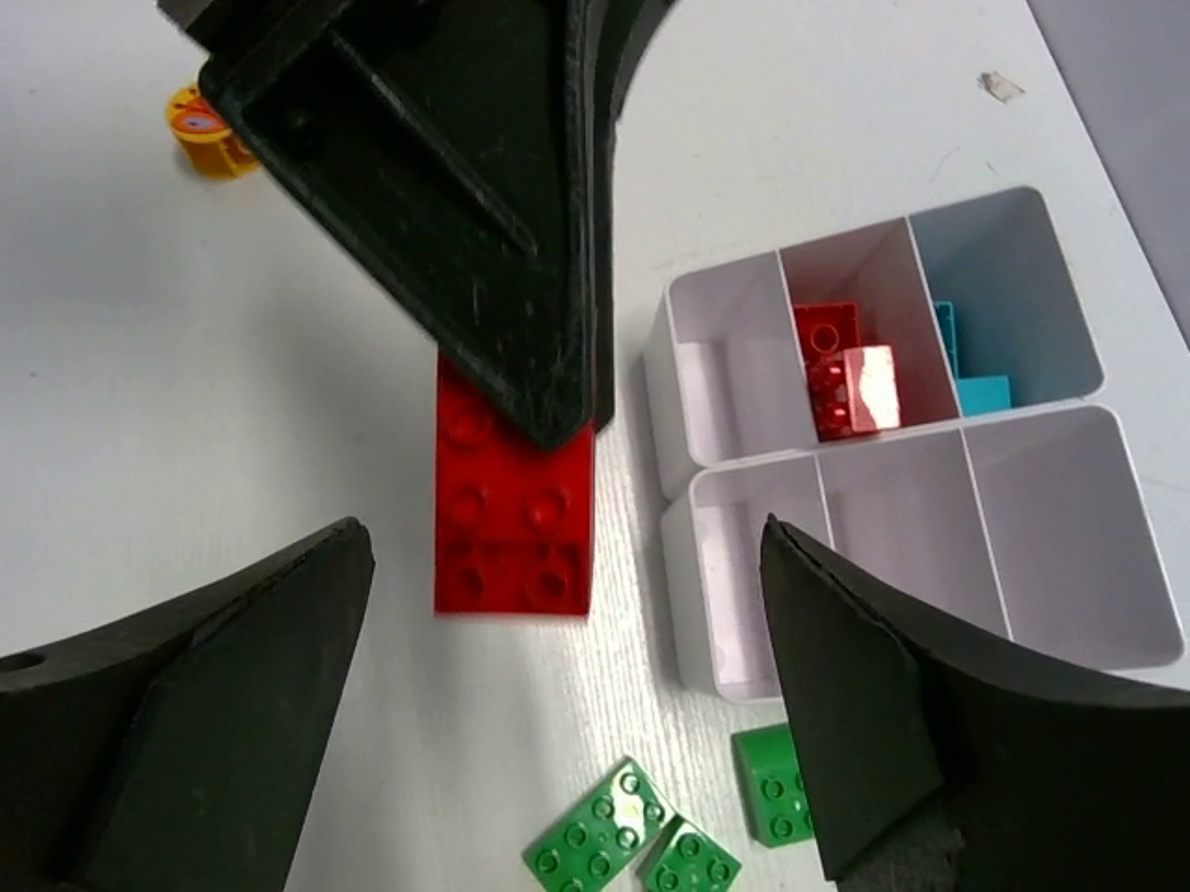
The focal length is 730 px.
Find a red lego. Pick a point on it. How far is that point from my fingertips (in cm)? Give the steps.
Where the fingertips would meet: at (564, 538), depth ≈ 14.9 cm
Red lego: at (514, 502), depth ≈ 14.3 cm
Forward = object depth − fingertip depth = 14.3 − 14.9 = -0.6 cm
Right of the fingertips ≈ -1.0 cm
Down from the fingertips ≈ -0.8 cm
Distance = √(forward² + right² + down²) = √((-0.6)² + (-1.0)² + (-0.8)²) = 1.4 cm
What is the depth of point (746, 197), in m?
0.441
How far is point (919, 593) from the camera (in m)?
0.310
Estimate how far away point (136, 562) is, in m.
0.340
